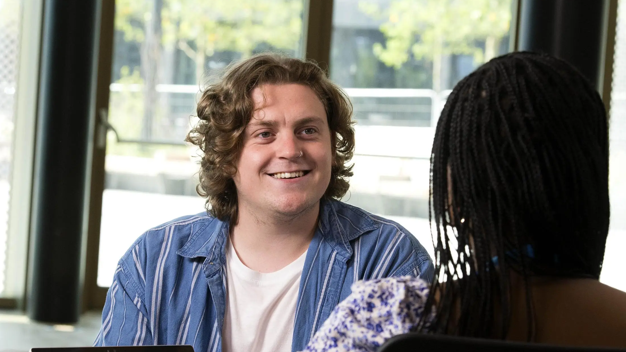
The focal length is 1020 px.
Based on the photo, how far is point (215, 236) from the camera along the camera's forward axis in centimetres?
203

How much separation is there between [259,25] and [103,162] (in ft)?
3.93

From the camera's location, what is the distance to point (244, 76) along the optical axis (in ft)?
6.90

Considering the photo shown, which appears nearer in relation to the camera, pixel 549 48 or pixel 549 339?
pixel 549 339

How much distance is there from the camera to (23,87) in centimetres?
570

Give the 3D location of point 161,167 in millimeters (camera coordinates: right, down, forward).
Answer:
(-879, -47, 5931)

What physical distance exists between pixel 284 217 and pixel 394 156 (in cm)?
418

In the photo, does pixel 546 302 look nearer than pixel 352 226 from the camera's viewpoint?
Yes

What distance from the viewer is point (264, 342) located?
1944mm

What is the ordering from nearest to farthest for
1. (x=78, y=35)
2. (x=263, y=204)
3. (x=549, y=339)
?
(x=549, y=339)
(x=263, y=204)
(x=78, y=35)

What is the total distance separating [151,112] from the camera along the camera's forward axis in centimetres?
585

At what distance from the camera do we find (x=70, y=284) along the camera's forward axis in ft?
17.9

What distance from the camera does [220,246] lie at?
2016 millimetres

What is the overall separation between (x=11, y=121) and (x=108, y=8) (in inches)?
33.0

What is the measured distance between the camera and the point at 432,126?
6252 millimetres

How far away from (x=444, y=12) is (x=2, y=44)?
8.48ft

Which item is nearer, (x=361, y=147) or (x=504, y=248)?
(x=504, y=248)

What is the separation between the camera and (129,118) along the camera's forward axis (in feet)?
19.1

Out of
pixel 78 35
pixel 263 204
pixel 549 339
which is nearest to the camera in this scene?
pixel 549 339

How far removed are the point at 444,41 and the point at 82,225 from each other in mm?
2409

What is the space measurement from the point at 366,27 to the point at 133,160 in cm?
158

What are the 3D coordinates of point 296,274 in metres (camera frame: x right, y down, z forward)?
(-0.03, 0.19, 2.00)

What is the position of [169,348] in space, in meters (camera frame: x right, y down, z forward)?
(-0.20, 0.24, 1.42)
